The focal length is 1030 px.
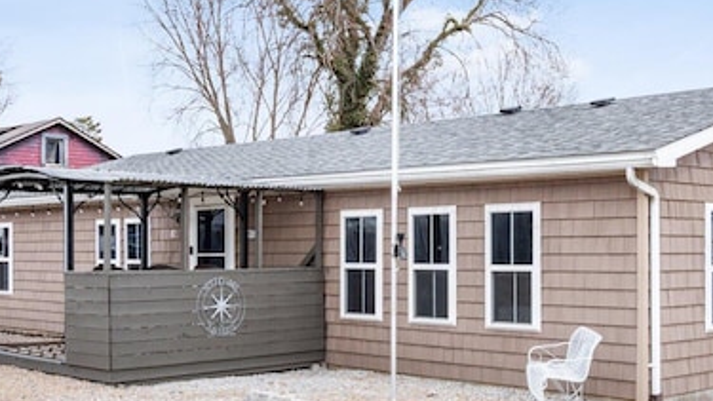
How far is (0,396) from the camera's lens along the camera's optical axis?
1119 cm

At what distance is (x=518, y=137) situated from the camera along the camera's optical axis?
11889 mm

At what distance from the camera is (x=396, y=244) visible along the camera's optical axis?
1039cm

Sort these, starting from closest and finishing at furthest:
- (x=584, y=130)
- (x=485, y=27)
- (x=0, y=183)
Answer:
1. (x=584, y=130)
2. (x=0, y=183)
3. (x=485, y=27)

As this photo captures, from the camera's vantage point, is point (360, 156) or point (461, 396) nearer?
point (461, 396)

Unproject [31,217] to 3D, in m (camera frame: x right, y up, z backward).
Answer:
(-5.55, -0.30, -18.28)

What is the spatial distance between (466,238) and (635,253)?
2.22 metres

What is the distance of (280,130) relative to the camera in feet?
111

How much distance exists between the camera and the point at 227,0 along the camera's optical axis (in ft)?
109

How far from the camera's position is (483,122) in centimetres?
1402

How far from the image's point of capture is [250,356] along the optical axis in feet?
41.5

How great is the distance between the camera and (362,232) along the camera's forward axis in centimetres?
1272

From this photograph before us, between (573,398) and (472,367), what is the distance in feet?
5.39

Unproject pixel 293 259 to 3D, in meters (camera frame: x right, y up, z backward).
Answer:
(-0.81, -0.77, -13.62)

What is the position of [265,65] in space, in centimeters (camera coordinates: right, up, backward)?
(-297, 443, -3425)

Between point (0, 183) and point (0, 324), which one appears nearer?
point (0, 183)

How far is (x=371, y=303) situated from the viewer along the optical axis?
496 inches

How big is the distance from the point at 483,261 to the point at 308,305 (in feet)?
9.48

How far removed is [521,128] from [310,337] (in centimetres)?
376

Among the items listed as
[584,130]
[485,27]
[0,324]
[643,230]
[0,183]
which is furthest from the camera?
[485,27]

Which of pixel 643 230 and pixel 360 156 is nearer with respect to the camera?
pixel 643 230

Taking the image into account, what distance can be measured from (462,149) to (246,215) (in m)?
3.38

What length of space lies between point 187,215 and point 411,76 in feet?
53.2
